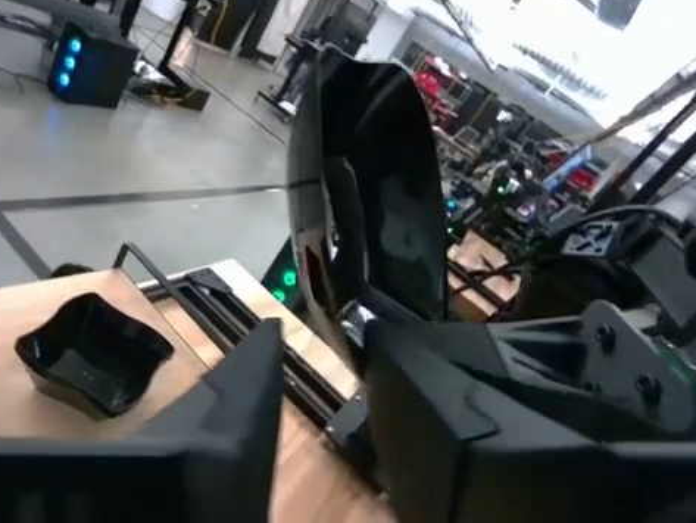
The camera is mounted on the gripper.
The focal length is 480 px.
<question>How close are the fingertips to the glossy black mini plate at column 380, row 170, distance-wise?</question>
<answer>0.055 m.</answer>
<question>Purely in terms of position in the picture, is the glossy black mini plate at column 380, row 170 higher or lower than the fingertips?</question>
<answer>Higher.</answer>
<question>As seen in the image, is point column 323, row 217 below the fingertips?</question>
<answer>No.</answer>
